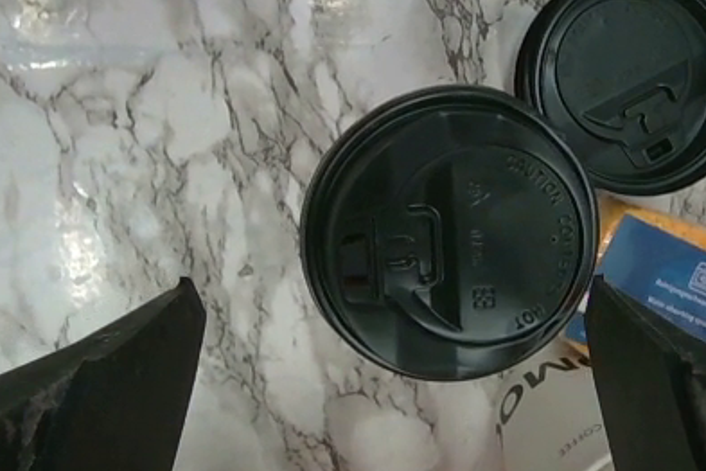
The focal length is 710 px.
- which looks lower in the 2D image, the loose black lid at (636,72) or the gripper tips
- the gripper tips
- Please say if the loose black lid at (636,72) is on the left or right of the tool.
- right
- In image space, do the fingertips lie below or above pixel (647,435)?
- above
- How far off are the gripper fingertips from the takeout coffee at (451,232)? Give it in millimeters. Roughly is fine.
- 58 mm
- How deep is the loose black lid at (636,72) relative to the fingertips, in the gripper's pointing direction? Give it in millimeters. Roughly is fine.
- 150 mm
